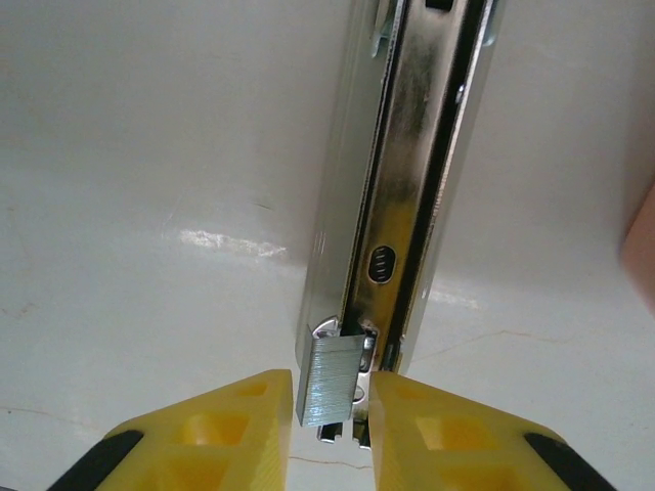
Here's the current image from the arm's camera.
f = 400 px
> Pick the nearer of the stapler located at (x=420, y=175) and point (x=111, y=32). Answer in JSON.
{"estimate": "stapler located at (x=420, y=175)"}
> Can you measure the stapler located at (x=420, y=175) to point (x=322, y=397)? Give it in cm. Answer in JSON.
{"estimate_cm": 5.7}
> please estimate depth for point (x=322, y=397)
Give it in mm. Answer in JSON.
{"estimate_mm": 97}
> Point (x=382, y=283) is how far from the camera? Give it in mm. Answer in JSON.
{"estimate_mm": 90}
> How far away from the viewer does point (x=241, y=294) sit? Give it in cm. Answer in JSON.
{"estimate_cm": 12.9}
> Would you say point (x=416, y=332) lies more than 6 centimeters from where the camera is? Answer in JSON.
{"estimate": true}
